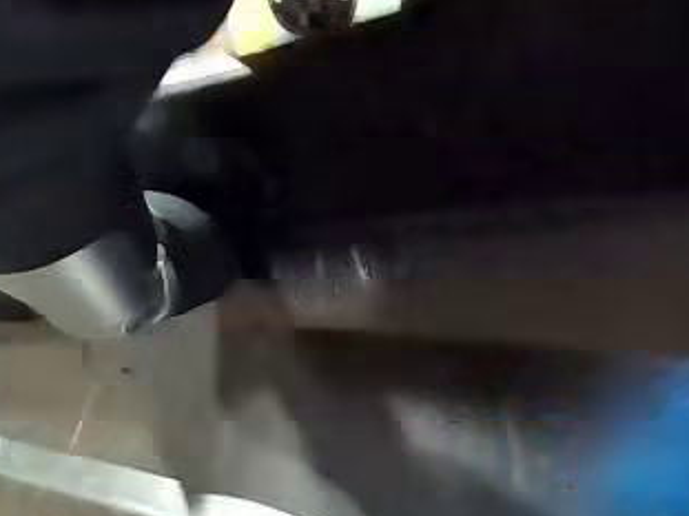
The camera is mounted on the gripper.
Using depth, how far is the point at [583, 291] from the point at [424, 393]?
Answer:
about 3.2 cm
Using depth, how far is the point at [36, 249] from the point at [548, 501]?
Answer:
about 8.1 cm
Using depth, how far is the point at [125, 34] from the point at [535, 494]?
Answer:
about 8.7 cm
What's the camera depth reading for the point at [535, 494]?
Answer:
about 10.7 cm
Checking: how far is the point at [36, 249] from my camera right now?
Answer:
about 9.1 cm
